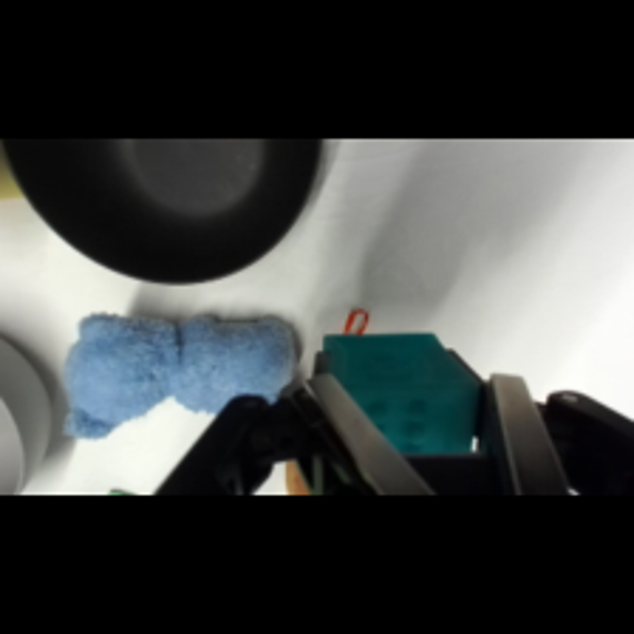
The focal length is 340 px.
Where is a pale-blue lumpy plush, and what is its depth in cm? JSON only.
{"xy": [117, 372], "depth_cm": 20.6}
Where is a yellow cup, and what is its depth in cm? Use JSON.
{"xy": [4, 171], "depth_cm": 19.8}
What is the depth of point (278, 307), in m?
0.27
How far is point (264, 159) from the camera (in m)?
0.24
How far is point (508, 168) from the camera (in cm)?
24.1
